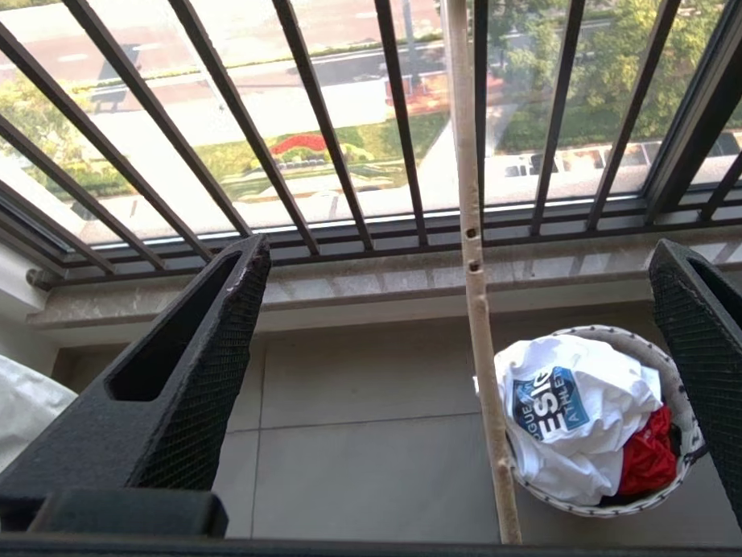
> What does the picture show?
A robot gripper's view of a tiled floor by a barred window, with a basket of clothes and a long pale pole.
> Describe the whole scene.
Black gripper fingers frame a tiled floor beside a window with dark bars, and a long, pale pole with holes in it runs down the view. A round basket on the right holds white and red clothes. Outside, far below, there is a sunlit street with grass and trees.
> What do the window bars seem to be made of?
They seem to be made of dark metal.
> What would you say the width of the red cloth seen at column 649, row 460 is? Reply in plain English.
I'd estimate 9.6 cm.
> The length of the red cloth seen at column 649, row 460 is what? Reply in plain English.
Around 14.8 cm long.
